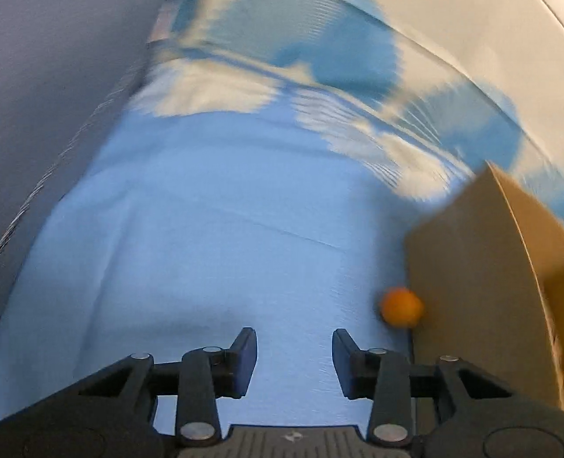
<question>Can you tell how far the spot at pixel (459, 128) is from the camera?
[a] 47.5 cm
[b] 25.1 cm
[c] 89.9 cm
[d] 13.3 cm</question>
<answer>a</answer>
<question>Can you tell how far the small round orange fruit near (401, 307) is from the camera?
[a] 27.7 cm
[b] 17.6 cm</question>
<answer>a</answer>
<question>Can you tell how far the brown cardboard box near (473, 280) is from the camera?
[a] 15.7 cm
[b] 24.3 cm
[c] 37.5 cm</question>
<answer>b</answer>
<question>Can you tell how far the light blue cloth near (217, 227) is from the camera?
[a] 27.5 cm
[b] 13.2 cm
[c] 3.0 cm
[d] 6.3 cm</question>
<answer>a</answer>
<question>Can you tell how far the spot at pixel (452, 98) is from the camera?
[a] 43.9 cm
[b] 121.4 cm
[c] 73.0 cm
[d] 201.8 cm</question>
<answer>a</answer>
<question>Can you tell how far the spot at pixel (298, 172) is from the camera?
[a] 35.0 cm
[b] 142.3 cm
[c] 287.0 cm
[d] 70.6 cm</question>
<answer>a</answer>
